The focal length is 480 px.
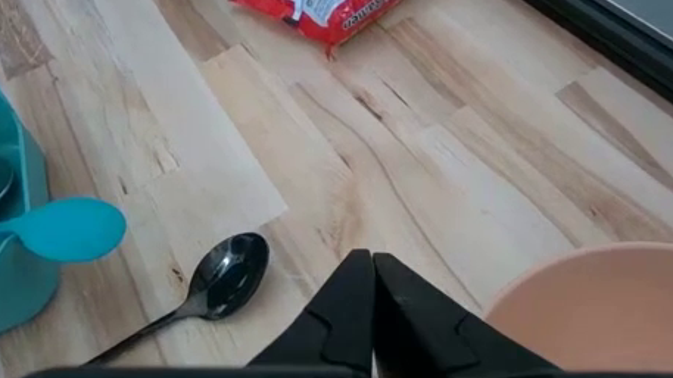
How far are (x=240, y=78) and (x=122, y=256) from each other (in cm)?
14.7

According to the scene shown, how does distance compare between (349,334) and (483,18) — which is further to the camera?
(483,18)

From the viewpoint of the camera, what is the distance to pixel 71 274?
10.79 inches

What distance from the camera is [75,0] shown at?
16.42 inches

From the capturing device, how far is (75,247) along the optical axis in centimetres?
22.0

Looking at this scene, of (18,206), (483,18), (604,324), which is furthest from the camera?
(483,18)

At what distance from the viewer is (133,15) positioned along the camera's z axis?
0.396 m

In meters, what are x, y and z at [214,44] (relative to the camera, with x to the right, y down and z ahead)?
(-0.094, -0.110, 0.364)

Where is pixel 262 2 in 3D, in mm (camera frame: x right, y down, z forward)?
(-56, -141, 359)

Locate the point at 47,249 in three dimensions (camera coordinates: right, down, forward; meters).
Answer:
(-0.135, 0.028, 0.220)

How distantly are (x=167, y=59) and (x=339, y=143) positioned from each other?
0.527 feet

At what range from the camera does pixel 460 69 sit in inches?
12.73

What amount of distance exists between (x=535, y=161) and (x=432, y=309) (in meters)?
0.232

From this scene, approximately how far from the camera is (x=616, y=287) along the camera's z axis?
0.177 meters

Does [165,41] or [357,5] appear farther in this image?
[165,41]

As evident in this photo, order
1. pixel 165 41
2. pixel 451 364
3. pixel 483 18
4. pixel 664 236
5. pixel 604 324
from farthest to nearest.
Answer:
pixel 165 41 > pixel 483 18 > pixel 664 236 > pixel 604 324 > pixel 451 364

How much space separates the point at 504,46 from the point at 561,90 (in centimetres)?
5.2

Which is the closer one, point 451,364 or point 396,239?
point 451,364

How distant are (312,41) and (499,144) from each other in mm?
156

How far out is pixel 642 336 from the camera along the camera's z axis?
0.623 feet

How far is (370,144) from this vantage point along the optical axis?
299mm

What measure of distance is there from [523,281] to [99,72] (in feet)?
1.111

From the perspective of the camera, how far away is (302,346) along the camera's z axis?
6.3cm
